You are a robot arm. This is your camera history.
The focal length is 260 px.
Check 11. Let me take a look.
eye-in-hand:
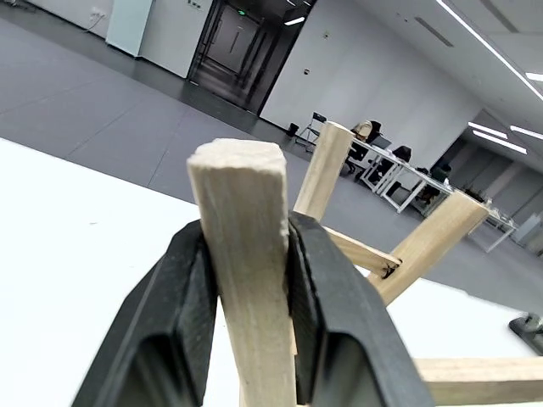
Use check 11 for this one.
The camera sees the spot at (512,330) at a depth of 25.3in.
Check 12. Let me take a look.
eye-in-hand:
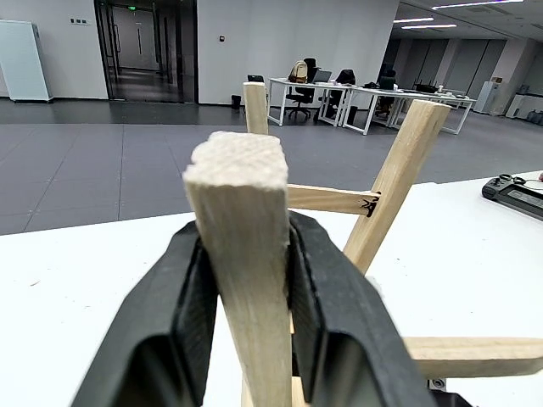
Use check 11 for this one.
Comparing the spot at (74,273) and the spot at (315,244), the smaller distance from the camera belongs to the spot at (315,244).
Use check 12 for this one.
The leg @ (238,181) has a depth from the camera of 2.5in.
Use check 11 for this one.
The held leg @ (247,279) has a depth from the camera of 3.1in.
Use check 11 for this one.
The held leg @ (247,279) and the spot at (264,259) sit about 0.4in from each other.
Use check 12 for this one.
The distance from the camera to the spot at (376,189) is 7.5in.
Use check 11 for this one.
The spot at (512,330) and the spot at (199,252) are 35.6in apart.
